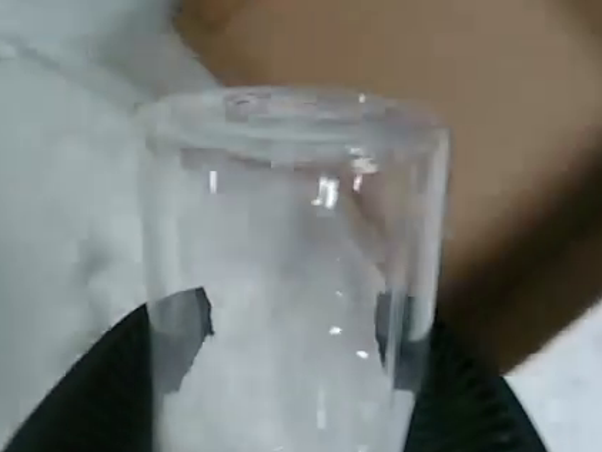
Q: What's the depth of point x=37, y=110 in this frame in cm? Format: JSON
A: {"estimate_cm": 25.9}
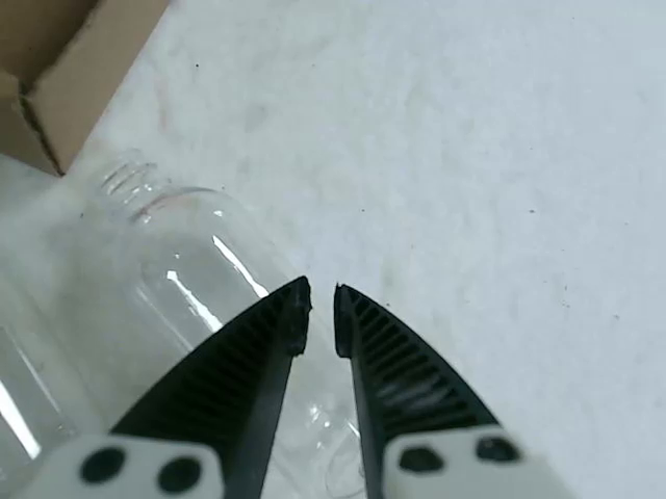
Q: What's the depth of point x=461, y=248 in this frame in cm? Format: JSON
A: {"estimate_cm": 20.0}
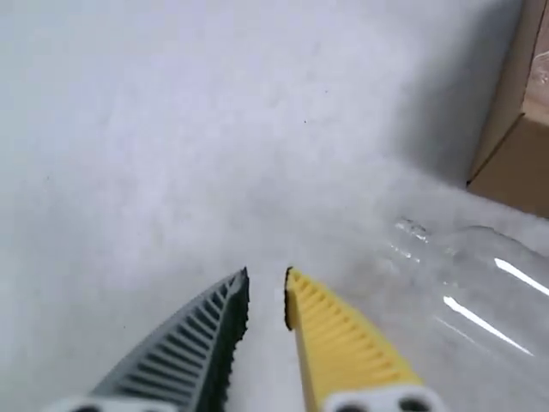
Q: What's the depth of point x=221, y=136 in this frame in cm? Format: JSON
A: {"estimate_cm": 20.5}
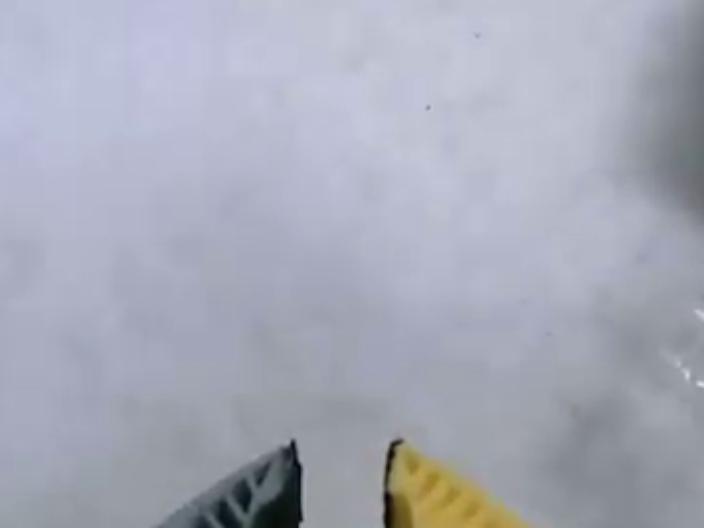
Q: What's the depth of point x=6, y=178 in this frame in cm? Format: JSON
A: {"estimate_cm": 20.4}
